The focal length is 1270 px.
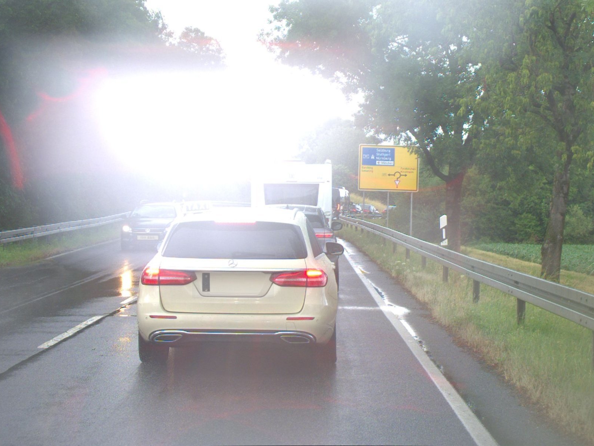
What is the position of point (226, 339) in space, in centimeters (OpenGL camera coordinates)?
(-60, -97, -1074)

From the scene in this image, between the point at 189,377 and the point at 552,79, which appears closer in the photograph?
the point at 189,377

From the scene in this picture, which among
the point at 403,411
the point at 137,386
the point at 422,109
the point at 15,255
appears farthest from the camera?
the point at 422,109

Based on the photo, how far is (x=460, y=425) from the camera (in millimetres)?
8847

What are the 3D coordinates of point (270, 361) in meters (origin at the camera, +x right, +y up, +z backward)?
(-0.22, -1.16, -10.77)

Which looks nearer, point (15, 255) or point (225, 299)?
point (225, 299)

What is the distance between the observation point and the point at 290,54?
155 ft

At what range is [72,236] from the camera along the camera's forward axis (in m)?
41.9

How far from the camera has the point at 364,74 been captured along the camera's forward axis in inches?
1711

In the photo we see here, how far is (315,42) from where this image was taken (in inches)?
1850

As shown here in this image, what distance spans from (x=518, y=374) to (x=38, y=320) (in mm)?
7042

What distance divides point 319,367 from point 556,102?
71.8ft

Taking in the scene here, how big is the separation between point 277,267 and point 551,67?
56.0ft

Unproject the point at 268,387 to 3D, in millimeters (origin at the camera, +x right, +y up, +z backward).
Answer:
(-236, -1371, -10714)

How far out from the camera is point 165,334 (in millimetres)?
10804

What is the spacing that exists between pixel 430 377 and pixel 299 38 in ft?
124

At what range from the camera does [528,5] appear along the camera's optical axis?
2535 centimetres

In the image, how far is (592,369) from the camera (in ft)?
35.8

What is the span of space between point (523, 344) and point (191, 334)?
3851 mm

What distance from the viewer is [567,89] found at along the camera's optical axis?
29423 mm

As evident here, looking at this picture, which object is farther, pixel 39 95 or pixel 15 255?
pixel 39 95

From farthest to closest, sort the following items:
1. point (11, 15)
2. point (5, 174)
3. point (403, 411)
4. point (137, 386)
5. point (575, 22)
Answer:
1. point (5, 174)
2. point (11, 15)
3. point (575, 22)
4. point (137, 386)
5. point (403, 411)

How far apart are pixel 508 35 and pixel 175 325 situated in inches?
801
